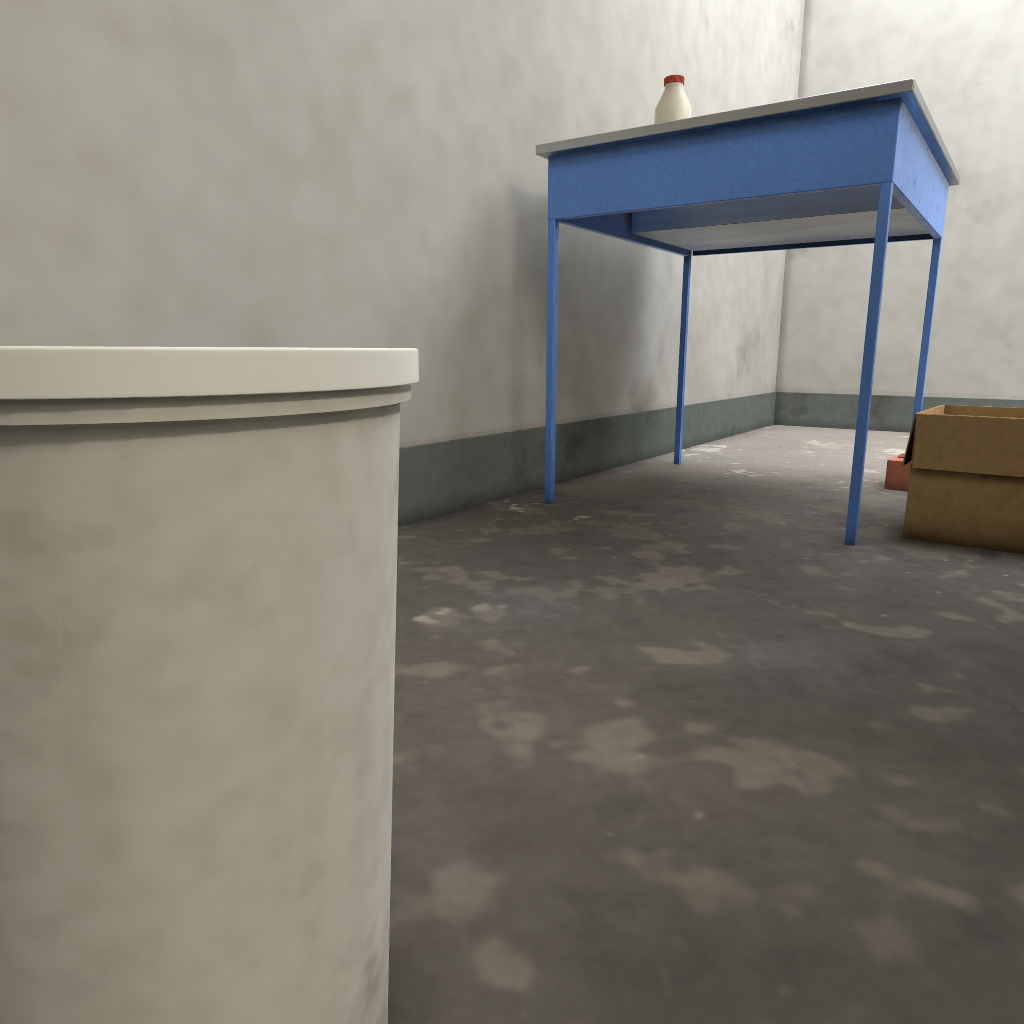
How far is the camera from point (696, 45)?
242.8 centimetres

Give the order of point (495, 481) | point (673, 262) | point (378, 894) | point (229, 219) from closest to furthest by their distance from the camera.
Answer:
point (378, 894)
point (229, 219)
point (495, 481)
point (673, 262)

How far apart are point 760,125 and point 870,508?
0.87m

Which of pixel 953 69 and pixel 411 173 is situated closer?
pixel 411 173

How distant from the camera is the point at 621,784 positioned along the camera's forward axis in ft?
2.05

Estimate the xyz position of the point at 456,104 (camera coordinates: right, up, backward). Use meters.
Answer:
(-0.113, 0.829, -1.525)

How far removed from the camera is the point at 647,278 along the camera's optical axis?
92.19 inches

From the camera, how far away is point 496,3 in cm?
158.9

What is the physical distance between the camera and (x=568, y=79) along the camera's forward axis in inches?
72.70

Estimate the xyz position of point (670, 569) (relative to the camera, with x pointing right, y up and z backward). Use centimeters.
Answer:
(26.1, -9.5, -123.7)

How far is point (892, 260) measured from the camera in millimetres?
3264

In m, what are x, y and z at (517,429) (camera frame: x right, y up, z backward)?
(0.014, 0.204, -1.850)

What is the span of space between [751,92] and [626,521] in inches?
86.51

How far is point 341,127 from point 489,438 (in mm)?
712

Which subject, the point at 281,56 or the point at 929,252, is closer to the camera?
the point at 281,56

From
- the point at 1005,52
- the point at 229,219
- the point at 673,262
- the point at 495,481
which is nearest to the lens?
the point at 229,219

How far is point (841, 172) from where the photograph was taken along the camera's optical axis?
1.29m

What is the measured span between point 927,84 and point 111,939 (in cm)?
387.8

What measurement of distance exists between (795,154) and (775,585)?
774 millimetres

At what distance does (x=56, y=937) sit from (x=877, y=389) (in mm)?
3679

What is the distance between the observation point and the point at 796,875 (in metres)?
0.52

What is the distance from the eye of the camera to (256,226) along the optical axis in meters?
1.18

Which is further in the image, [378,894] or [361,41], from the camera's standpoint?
[361,41]
